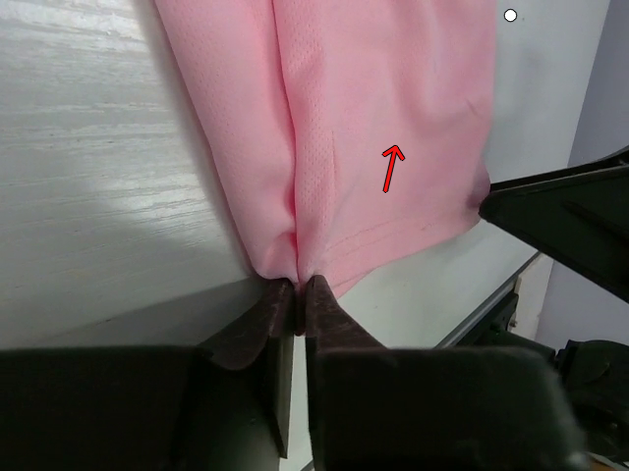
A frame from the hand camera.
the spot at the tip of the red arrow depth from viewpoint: 0.17 meters
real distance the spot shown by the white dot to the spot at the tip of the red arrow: 0.16 meters
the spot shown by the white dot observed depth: 0.25 meters
